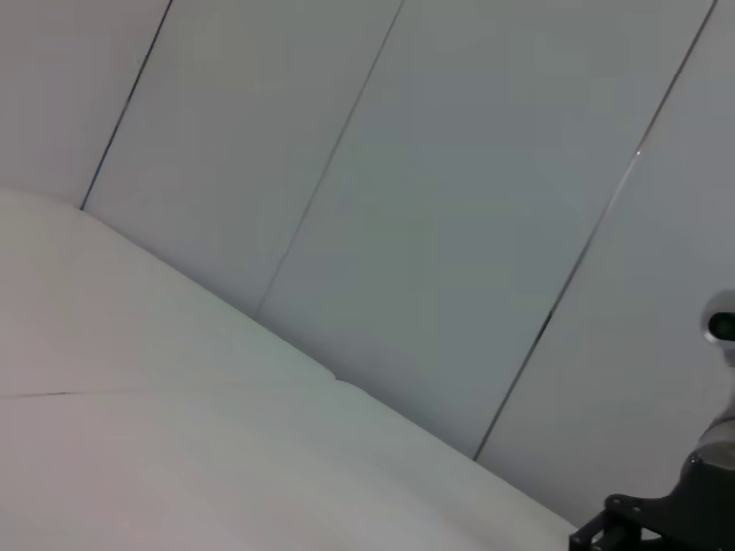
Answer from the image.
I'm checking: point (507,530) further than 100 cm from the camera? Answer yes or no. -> No.
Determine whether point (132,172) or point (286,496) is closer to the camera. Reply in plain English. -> Pretty sure it's point (286,496).
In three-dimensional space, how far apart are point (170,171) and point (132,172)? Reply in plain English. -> approx 7.6 cm
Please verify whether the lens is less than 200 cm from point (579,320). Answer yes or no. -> Yes.
